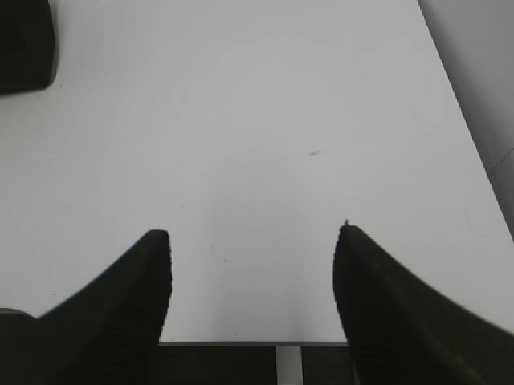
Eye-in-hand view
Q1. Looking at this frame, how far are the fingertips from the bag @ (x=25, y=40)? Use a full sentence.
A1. The bag @ (x=25, y=40) is located 320 mm from the end effector's fingertips.

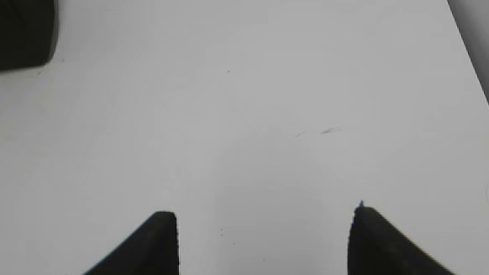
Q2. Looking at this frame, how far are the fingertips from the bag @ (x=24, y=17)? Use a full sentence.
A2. The bag @ (x=24, y=17) is located 318 mm from the end effector's fingertips.

